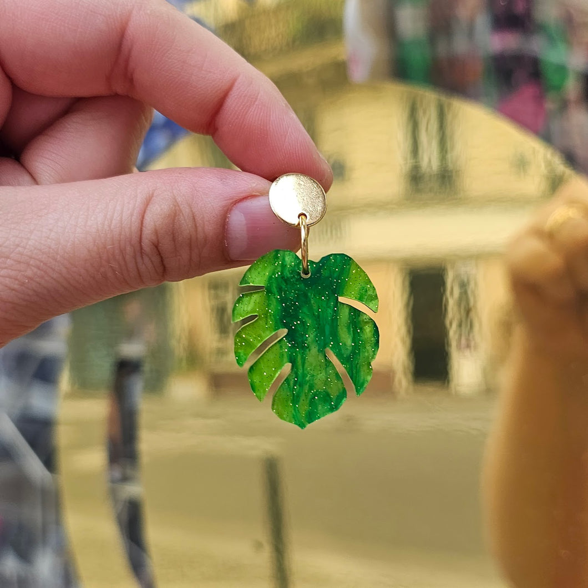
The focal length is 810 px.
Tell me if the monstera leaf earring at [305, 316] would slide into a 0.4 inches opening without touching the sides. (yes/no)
No
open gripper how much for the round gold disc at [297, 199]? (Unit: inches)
0.4
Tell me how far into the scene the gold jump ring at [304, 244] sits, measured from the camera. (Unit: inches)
5.4
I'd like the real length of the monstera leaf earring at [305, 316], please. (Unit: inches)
1.7
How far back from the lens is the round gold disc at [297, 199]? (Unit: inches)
5.5
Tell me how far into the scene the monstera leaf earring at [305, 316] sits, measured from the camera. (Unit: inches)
5.4
